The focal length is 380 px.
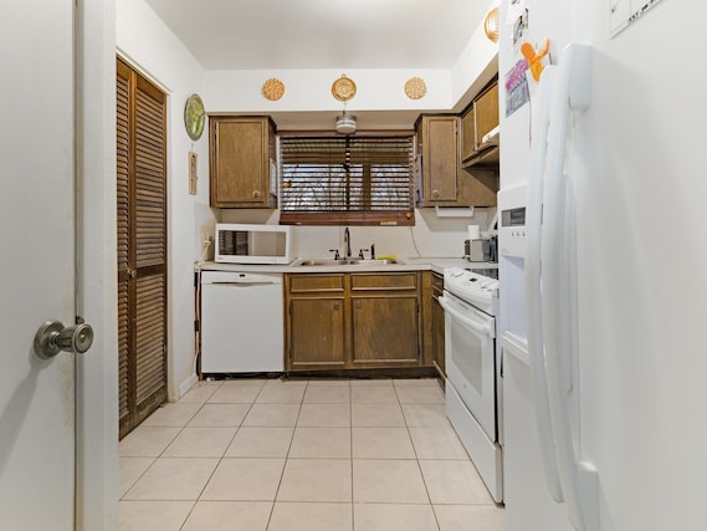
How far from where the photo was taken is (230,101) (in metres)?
3.26

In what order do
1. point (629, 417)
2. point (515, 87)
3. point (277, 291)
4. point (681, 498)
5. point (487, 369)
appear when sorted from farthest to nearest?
point (277, 291)
point (487, 369)
point (515, 87)
point (629, 417)
point (681, 498)

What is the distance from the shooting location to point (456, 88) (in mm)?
3163

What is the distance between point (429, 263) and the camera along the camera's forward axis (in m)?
3.27

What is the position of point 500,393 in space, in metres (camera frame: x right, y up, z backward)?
(0.62, -0.54, -1.62)

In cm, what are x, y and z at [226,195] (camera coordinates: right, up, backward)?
(-113, 62, -336)

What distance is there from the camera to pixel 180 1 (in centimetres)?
230

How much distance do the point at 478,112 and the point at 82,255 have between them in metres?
2.88

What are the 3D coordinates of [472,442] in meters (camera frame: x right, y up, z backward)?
(0.60, -0.89, -1.92)

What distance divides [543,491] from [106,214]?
1256mm

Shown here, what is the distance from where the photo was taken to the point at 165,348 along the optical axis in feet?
8.71

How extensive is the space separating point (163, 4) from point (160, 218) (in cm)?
133

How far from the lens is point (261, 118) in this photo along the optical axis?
3.36 meters

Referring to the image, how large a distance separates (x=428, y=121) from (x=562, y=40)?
274 centimetres

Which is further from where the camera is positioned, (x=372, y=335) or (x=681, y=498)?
(x=372, y=335)

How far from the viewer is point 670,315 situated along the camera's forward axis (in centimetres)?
52

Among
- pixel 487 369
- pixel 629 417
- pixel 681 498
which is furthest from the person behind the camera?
pixel 487 369

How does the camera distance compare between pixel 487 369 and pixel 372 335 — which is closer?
pixel 487 369

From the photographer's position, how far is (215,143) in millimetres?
3345

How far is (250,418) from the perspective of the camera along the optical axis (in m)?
2.46

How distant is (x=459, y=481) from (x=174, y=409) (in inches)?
74.2

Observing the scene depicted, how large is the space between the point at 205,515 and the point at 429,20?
3.06 metres

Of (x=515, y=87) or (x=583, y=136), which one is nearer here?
(x=583, y=136)
